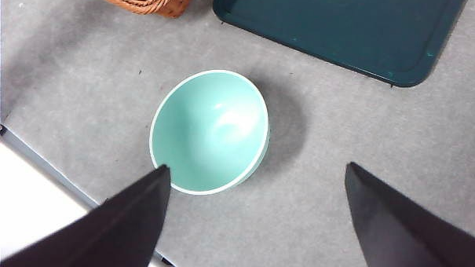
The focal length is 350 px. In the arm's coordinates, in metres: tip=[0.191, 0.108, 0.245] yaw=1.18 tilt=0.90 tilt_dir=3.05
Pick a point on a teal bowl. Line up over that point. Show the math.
Teal bowl: pixel (210, 126)
Spot straight below the gripper: (342, 237)
Gap right in the image ≈ -0.132 m
Gap up in the image ≈ 0.115 m
Image right, in the arm's axes = (cos(yaw), sin(yaw)) = (cos(1.18), sin(1.18)) = (0.381, 0.925)
Image up, in the arm's axes = (-sin(yaw), cos(yaw)) = (-0.925, 0.381)
Move = gap right × image right + gap up × image up = -0.132 × (0.381, 0.925) + 0.115 × (-0.925, 0.381) = (-0.157, -0.078) m
New position = tip + move = (0.191, 0.108) + (-0.157, -0.078) = (0.034, 0.030) m
Distance to move = √((-0.157)² + (-0.078)²) = 0.175 m
Lined up already (within 0.02 m)? 0.175 ≥ 0.02, so no
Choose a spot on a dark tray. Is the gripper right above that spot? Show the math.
Dark tray: pixel (367, 4)
Spot straight below the gripper: (342, 237)
Gap right in the image ≈ 0.051 m
Gap up in the image ≈ 0.234 m
Image right, in the arm's axes = (cos(yaw), sin(yaw)) = (cos(1.18), sin(1.18)) = (0.381, 0.925)
Image up, in the arm's axes = (-sin(yaw), cos(yaw)) = (-0.925, 0.381)
Move = gap right × image right + gap up × image up = 0.051 × (0.381, 0.925) + 0.234 × (-0.925, 0.381) = (-0.197, 0.136) m
New position = tip + move = (0.191, 0.108) + (-0.197, 0.136) = (-0.006, 0.244) m
Distance to move = √((-0.197)² + 0.136²) = 0.239 m
Lined up (within 0.02 m)? 0.239 ≥ 0.02, so no
